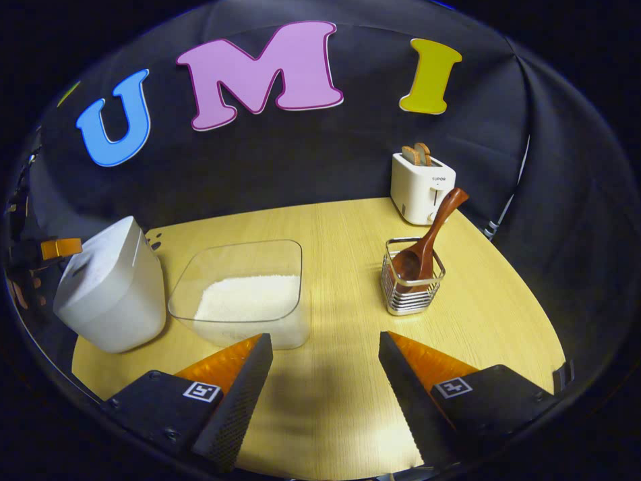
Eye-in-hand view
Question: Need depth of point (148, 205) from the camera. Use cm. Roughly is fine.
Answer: ~55 cm

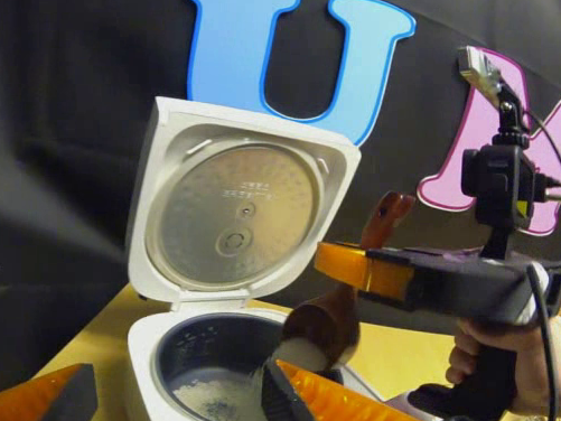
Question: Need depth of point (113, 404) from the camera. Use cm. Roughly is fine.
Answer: ~37 cm

